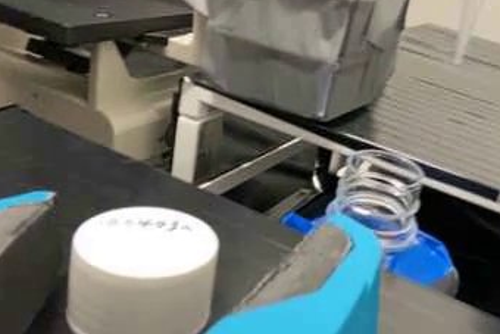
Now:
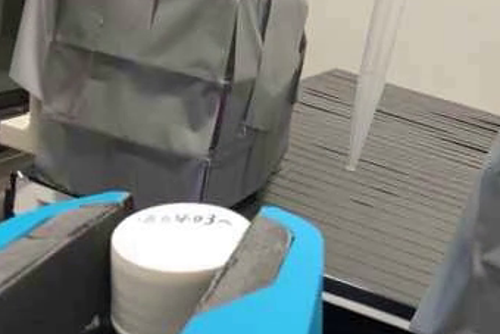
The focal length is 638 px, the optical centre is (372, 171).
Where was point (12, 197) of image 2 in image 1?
[178, 99]
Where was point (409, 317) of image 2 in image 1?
[495, 198]
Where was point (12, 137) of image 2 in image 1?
[178, 51]
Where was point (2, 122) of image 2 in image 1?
[170, 39]
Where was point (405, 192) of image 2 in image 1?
[494, 117]
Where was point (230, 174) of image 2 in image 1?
[350, 83]
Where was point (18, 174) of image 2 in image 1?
[185, 79]
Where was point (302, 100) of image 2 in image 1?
[404, 44]
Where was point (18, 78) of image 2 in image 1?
out of view
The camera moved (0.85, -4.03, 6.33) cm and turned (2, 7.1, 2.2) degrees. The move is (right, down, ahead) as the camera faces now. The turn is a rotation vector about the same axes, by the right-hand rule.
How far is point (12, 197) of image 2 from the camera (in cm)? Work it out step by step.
Same point in image 1: (178, 99)
Lens distortion: too large to triangulate
Estimated depth ≈ 33.0 cm
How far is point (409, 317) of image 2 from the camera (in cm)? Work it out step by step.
Same point in image 1: (495, 198)
Lens distortion: small
Without the rotation = (495, 198) rotated by (-2, -7.1, -2.2) degrees = (416, 217)
Disparity in y = 217 - 317 = -100 px
Pixels from centre = 217 - 171 = 46 px
Depth = (focal length * move down - pixels from centre * move ahead) / disparity = (638 * (-4.03) - 46 * 6.33) / (-100) = (-2571.14 - 291.18) / (-100) = -2862.32 / (-100) = 28.6 cm
